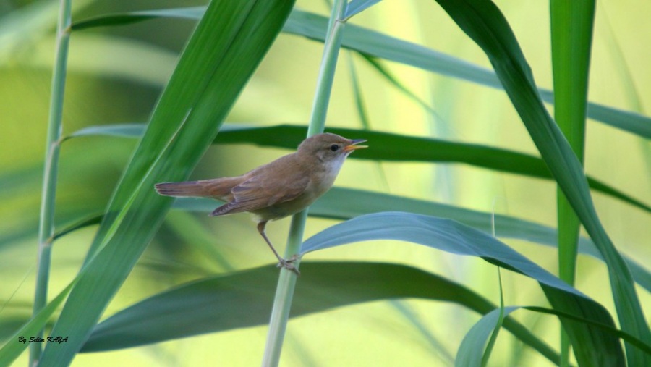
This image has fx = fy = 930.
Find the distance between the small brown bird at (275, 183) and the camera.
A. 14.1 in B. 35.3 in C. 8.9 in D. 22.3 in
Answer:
D
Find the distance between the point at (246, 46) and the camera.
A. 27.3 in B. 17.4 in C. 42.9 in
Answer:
B
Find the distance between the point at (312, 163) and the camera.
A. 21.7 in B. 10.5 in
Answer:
A
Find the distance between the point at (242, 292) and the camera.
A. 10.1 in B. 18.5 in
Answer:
B
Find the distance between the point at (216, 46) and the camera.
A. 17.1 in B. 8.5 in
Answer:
A
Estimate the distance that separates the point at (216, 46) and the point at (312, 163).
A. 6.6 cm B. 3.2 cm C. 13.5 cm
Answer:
C
